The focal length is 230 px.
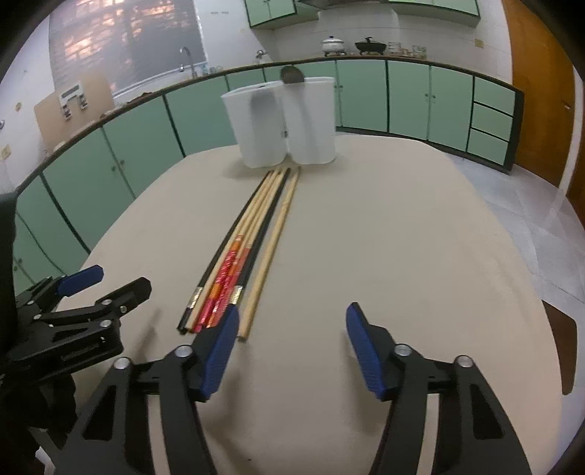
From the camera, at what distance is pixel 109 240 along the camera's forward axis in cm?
26.7

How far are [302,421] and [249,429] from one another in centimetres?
3.1

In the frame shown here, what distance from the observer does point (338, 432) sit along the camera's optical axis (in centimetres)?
8.8

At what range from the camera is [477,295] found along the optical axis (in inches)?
4.95

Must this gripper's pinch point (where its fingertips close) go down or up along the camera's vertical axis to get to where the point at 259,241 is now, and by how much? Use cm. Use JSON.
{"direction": "up", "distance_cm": 4.3}

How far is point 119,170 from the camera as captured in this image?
95.5 cm

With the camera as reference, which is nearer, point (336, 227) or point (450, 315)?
point (450, 315)

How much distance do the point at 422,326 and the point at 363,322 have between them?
0.204 ft

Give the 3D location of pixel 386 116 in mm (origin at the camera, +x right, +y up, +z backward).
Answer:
(821, 1165, -1597)

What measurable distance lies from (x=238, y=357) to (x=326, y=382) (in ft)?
0.188

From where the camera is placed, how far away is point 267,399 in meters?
0.108

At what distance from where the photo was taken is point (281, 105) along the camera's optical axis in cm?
24.7

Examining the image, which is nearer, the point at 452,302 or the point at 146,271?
the point at 452,302

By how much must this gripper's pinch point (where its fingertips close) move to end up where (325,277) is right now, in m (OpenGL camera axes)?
(0.024, 0.015, -0.036)

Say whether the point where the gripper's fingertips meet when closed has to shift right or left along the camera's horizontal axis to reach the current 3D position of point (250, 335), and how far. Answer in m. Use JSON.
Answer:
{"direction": "left", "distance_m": 0.029}

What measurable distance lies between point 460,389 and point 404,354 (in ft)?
0.090

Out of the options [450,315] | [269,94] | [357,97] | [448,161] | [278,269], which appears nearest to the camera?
[450,315]

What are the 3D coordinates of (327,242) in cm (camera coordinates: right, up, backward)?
(3.0, 0.6, -19.1)

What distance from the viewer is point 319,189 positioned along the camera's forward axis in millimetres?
254

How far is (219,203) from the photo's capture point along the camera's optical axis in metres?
0.268

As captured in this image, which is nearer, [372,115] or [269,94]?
[269,94]

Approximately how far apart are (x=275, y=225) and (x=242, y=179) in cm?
12.7

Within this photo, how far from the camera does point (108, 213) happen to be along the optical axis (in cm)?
98.3

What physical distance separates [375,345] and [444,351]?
0.073m

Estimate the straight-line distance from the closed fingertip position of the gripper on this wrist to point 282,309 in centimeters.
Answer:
2.4

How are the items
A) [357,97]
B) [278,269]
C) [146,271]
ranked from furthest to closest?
1. [357,97]
2. [146,271]
3. [278,269]

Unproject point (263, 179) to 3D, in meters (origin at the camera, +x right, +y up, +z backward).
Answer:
(-0.039, 0.093, -0.289)
